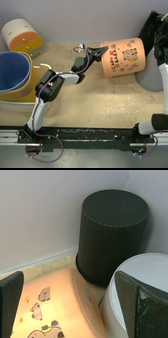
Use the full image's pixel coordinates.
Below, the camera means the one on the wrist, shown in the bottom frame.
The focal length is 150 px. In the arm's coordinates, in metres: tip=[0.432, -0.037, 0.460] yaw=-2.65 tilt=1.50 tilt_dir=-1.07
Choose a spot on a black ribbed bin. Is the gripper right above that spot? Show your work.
Black ribbed bin: pixel (112, 230)
Spot straight below the gripper: (83, 316)
Offset right in the image ~ 0.084 m
Offset up in the image ~ 0.206 m
Image right, in the arm's axes = (cos(yaw), sin(yaw)) = (cos(-2.65), sin(-2.65)) = (-0.882, -0.472)
Image up, in the arm's axes = (-sin(yaw), cos(yaw)) = (0.472, -0.882)
Move = offset right * image right + offset up * image up = 0.084 * (-0.882, -0.472) + 0.206 * (0.472, -0.882) = (0.023, -0.221) m
Target = tip + move = (0.432, -0.037) + (0.023, -0.221) = (0.455, -0.258) m
Distance to move = sqrt(0.023**2 + (-0.221)**2) = 0.222 m
Lined up (within 0.02 m)? 0.222 >= 0.02, so no
